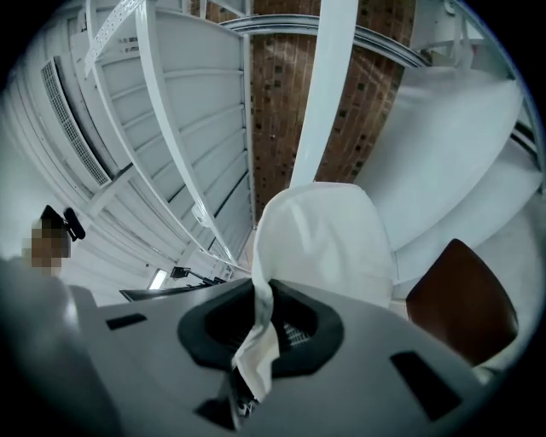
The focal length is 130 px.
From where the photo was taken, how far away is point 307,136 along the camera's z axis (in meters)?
0.22

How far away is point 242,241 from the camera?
1.47 metres

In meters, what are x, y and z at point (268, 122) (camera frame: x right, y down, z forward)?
(-0.004, -0.650, 0.760)

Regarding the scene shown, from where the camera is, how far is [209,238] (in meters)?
1.50

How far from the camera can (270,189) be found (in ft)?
4.11

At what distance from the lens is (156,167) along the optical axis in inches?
24.76

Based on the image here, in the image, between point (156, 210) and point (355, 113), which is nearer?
point (355, 113)

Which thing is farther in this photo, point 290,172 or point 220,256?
point 220,256

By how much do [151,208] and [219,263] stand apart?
3.09 metres

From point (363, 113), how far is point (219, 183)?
955 millimetres

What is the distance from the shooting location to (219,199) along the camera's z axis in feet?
2.54

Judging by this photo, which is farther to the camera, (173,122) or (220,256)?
(220,256)

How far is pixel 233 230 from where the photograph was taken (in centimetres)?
108.8

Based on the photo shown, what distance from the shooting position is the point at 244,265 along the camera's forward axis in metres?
1.55

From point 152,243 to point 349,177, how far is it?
269.0cm

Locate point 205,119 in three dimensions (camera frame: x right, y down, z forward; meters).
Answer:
(-0.268, -0.416, 0.430)

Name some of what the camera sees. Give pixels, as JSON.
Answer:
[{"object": "chair seat", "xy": [465, 299]}]

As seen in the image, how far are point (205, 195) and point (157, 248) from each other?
6.673ft
